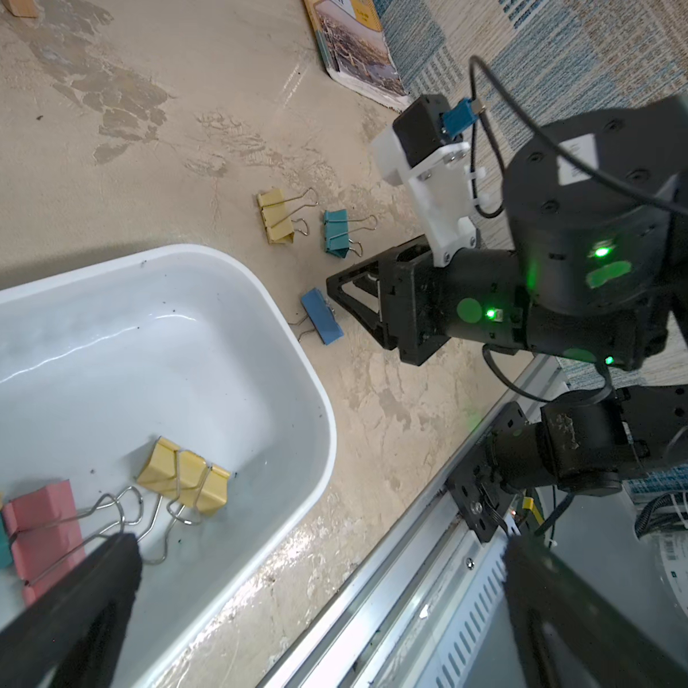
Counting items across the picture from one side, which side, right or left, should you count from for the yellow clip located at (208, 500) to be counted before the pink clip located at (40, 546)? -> right
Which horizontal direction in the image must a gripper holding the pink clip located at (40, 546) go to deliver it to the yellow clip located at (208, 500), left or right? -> right
